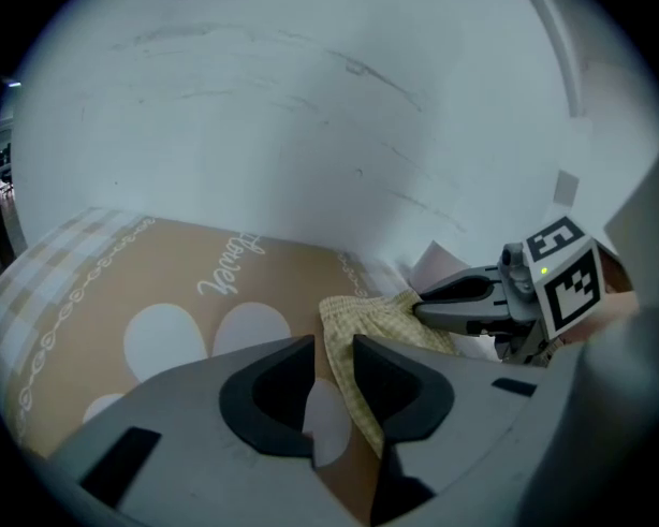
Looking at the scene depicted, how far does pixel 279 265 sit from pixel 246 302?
0.230ft

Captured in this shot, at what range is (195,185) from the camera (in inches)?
6.84

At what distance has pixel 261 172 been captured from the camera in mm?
190

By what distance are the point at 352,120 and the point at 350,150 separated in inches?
1.67

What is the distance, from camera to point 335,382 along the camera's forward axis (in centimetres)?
11.2

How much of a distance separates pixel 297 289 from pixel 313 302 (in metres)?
0.024

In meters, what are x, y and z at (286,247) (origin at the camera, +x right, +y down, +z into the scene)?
(-0.065, -0.024, 0.237)

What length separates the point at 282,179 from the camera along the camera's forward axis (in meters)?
0.204

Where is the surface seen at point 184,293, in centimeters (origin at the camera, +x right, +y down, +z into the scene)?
(-13.1, 2.8, 11.7)

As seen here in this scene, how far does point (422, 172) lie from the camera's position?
0.238 m

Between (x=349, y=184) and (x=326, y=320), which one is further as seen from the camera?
(x=349, y=184)

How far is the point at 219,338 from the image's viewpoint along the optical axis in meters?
0.103

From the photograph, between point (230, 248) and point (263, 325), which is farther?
point (230, 248)

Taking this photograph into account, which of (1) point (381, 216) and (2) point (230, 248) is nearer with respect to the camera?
(2) point (230, 248)

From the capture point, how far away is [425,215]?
0.292 meters

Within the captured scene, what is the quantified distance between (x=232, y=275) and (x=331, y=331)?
116 mm

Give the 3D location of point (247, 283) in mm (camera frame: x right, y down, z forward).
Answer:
(-85, 21, 157)

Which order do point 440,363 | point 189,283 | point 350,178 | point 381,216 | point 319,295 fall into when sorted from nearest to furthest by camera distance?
point 440,363 < point 189,283 < point 319,295 < point 350,178 < point 381,216

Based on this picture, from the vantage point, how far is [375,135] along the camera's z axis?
7.53 inches

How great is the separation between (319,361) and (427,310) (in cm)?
12.3

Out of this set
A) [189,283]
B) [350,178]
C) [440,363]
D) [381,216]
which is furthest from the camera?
[381,216]

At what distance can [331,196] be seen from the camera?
0.767 feet

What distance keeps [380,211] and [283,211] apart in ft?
0.531
